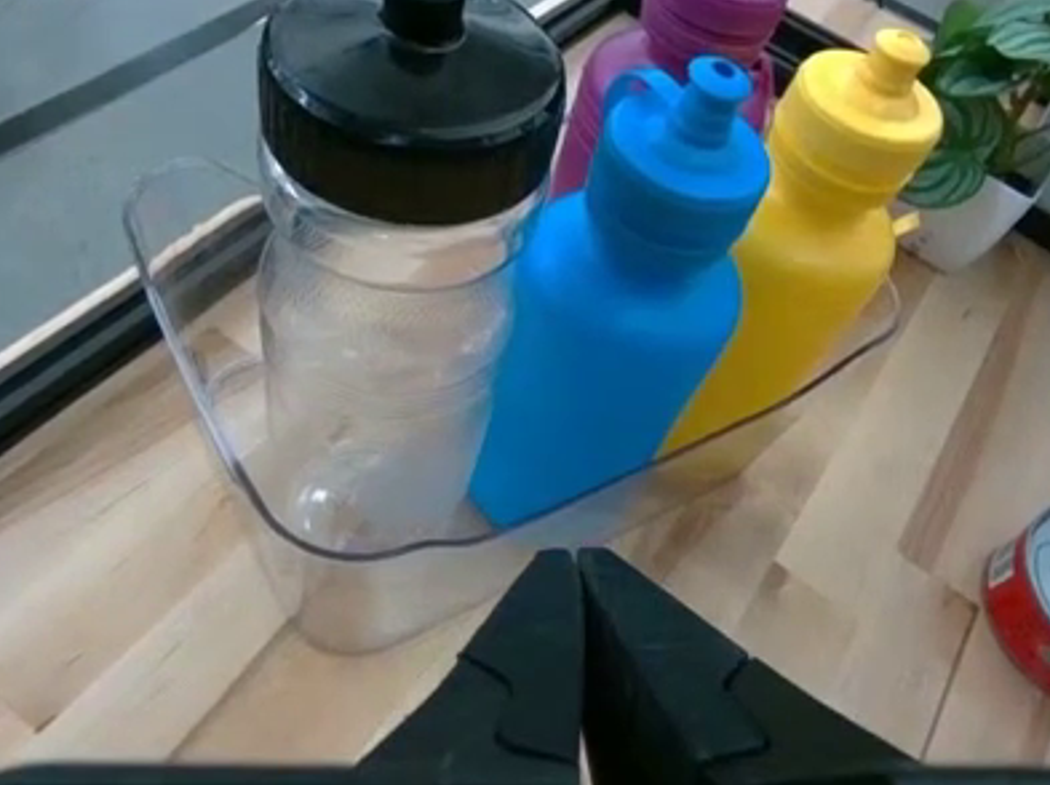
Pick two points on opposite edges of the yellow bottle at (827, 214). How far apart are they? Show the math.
Actual size ≈ 13.2 cm
Opposite edges: (762, 409), (889, 29)
Size in pixels = √((889 - 762)² + (409 - 29)²) = 401 px
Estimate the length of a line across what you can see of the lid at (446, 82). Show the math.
Actual size ≈ 6.3 cm
Opposite edges: (260, 82), (562, 82)
Size in pixels = 562 - 260 = 302 px
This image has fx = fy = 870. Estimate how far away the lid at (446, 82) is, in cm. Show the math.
Depth = focal length · actual size / size in pixels = 870 · 6.3 / 302 = 18.1 cm
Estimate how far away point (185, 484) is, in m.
0.344
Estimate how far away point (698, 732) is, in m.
0.063
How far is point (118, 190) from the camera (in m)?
1.532
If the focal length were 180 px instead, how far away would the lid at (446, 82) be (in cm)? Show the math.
Depth = focal length · actual size / size in pixels = 180 · 6.3 / 302 = 3.8 cm
